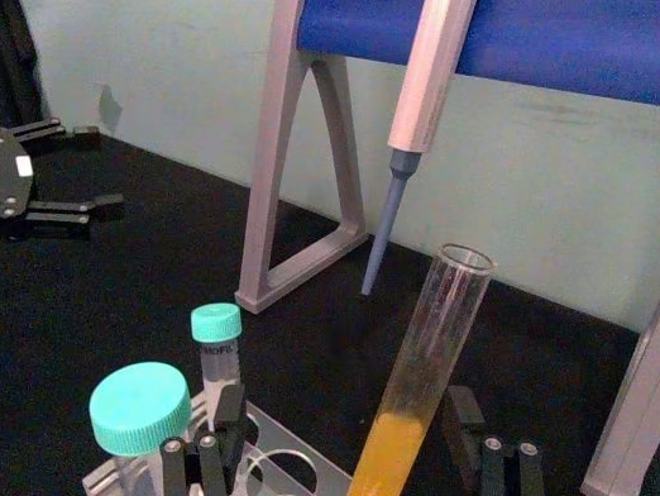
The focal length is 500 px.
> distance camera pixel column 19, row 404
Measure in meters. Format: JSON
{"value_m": 0.323}
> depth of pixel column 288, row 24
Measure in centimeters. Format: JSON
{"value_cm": 33.9}
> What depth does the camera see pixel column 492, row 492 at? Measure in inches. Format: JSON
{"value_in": 4.9}
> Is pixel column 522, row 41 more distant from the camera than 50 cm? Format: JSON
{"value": false}
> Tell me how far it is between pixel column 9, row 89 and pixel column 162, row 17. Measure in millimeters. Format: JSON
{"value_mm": 407}
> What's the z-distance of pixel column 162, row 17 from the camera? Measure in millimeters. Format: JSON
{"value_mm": 608}
